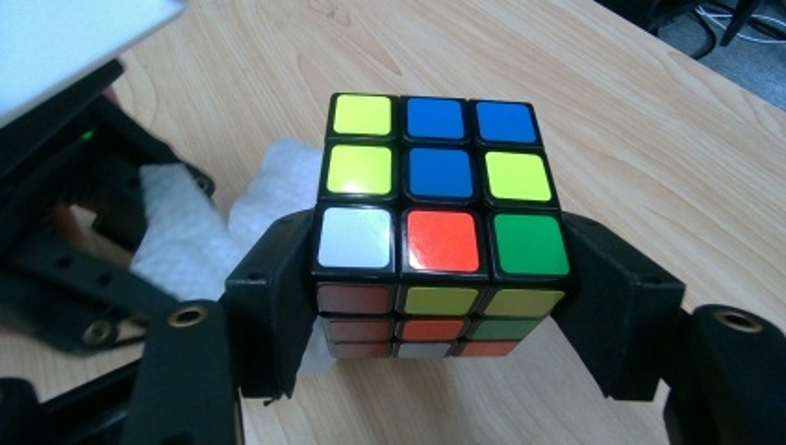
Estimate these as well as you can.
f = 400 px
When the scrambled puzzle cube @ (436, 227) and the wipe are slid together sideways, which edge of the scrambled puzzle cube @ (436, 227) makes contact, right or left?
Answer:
left
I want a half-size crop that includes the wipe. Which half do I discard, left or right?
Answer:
right
